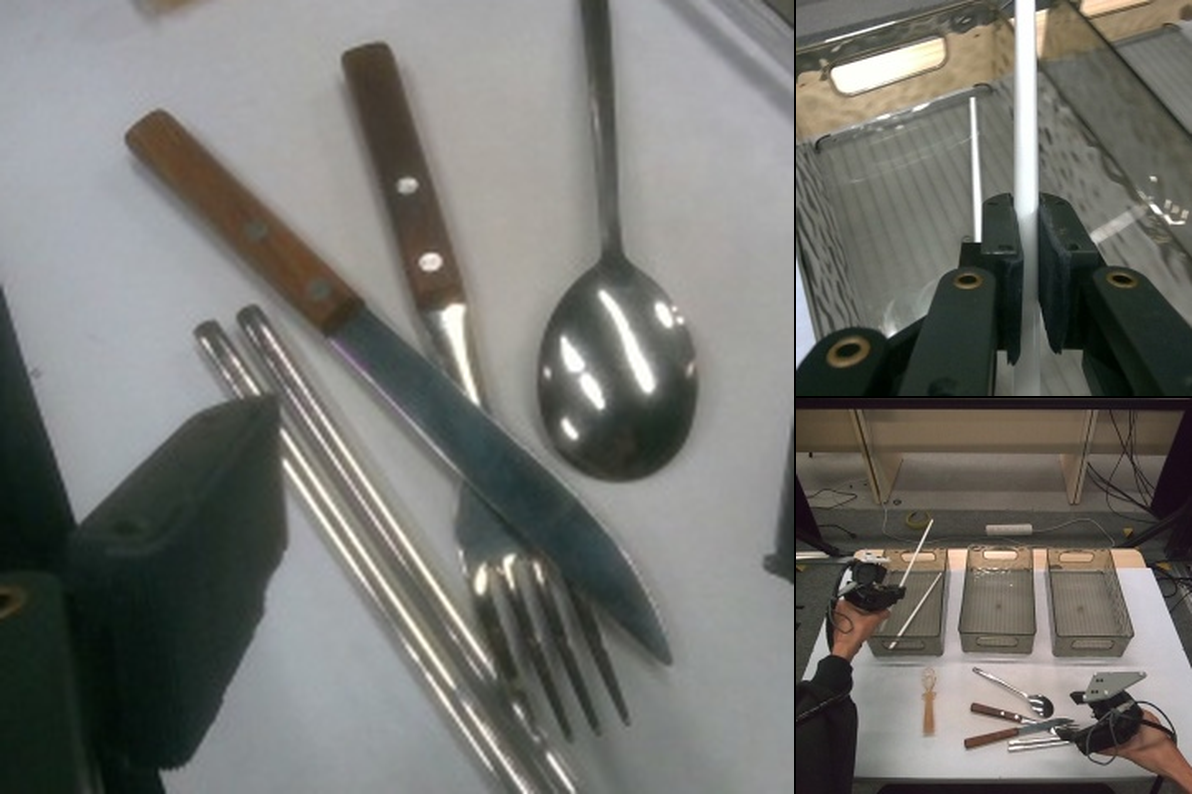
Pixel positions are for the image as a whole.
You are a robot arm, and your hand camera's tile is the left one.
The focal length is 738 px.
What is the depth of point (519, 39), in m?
0.239
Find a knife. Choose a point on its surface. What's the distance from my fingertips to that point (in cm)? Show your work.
Where the fingertips would meet: at (523, 432), depth ≈ 11.2 cm
Knife: at (427, 404), depth ≈ 17.6 cm
Forward = object depth − fingertip depth = 17.6 − 11.2 = 6.4 cm
Right of the fingertips ≈ -1.8 cm
Down from the fingertips ≈ -0.3 cm
Total distance = √(forward² + right² + down²) = √(6.4² + (-1.8)² + (-0.3)²) = 6.7 cm
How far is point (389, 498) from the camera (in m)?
0.171
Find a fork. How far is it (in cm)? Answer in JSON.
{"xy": [417, 221], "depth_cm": 19.4}
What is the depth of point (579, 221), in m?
0.204
